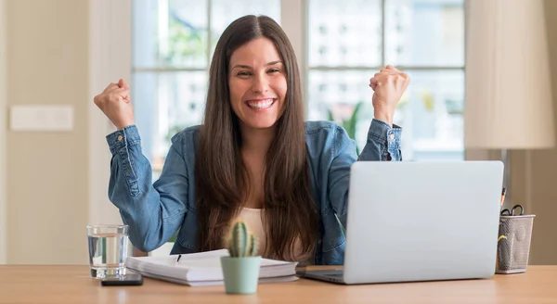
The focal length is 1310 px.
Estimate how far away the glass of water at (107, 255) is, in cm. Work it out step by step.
Endpoints: (103, 224), (103, 277)
Physical size ≈ 9.4 cm
Apparent size = 277 − 224 = 53 px
Distance from the camera = focal length × physical size / apparent size = 1310 × 9.4 / 53 = 232.3 cm
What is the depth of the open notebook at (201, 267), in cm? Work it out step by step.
Endpoints: (140, 273), (295, 262)
Physical size ≈ 27.6 cm
Apparent size = √((295 − 140)² + (273 − 262)²) = 155 px
Distance from the camera = focal length × physical size / apparent size = 1310 × 27.6 / 155 = 233.3 cm
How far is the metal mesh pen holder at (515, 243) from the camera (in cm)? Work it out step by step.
Endpoints: (517, 215), (512, 273)
Physical size ≈ 11.1 cm
Apparent size = √((517 − 512)² + (273 − 215)²) = 58 px
Distance from the camera = focal length × physical size / apparent size = 1310 × 11.1 / 58 = 250.7 cm
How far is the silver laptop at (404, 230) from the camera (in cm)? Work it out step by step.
Endpoints: (303, 272), (495, 269)
Physical size ≈ 33.0 cm
Apparent size = √((495 − 303)² + (272 − 269)²) = 192 px
Distance from the camera = focal length × physical size / apparent size = 1310 × 33.0 / 192 = 225.2 cm
